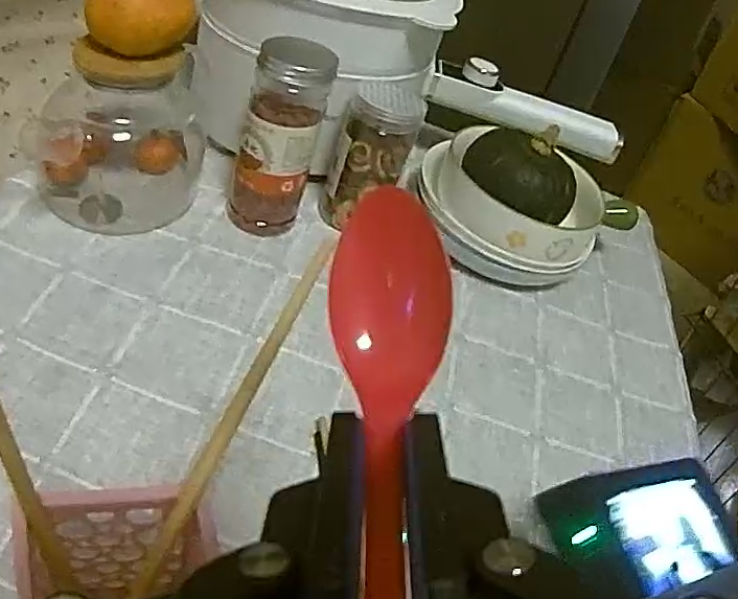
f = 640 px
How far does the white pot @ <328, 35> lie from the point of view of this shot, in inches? 18.1
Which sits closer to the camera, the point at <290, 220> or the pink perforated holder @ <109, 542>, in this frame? pink perforated holder @ <109, 542>
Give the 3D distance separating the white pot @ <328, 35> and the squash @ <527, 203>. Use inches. 8.0
